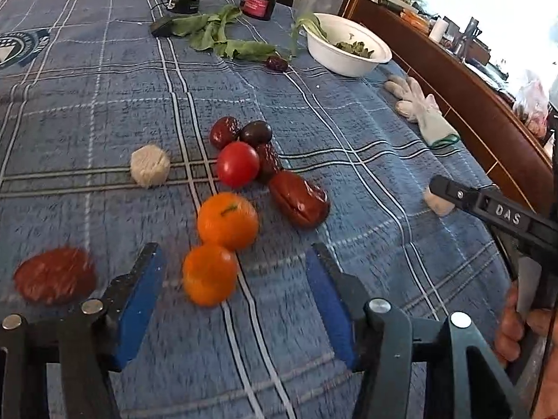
1. If the gripper drifted off the tomato at (236, 160) and ended up over the wrinkled red fruit at (60, 276), which way did it drift, left or right?
Left.
2. If the wrist camera rolled 180 degrees about its lens axis, on which side of the tomato at (236, 160) would the wrinkled red fruit at (60, 276) appear, left or right?
Right.
3. If the camera's view of one object were obstructed by the other after lining them up, which would be doing the obstructing, the tomato at (236, 160) or the wrinkled red fruit at (60, 276)?
The wrinkled red fruit.
